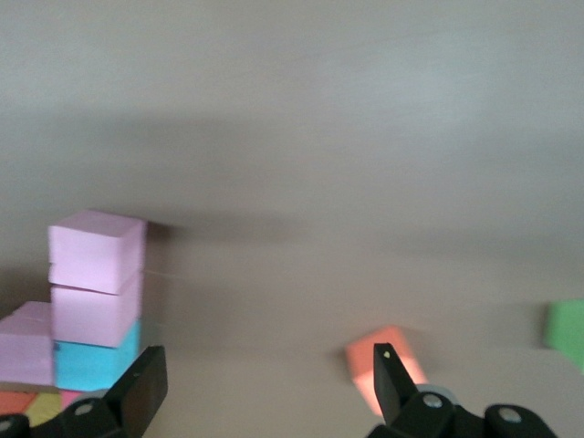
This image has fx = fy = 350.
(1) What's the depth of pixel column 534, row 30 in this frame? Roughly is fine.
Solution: About 13 inches
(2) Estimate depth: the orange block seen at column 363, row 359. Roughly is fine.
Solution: About 15 inches
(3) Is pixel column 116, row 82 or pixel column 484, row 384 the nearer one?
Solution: Pixel column 116, row 82
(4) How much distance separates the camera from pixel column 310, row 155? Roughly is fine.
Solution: About 14 inches
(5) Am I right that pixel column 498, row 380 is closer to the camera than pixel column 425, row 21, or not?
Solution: Nope
